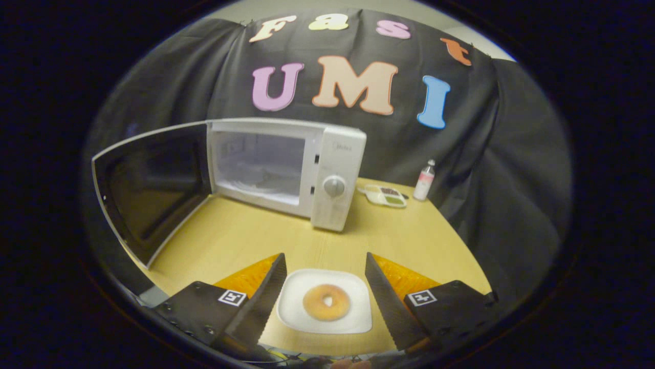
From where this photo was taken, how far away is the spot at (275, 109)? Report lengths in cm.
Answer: About 69.6 cm.
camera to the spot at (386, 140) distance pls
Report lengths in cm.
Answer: I'd say 68.2 cm.
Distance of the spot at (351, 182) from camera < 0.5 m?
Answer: yes
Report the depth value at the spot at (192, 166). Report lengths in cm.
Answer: About 32.4 cm.
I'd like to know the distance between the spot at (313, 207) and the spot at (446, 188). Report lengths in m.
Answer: 0.782 m
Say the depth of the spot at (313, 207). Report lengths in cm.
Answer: 35.8 cm or so.
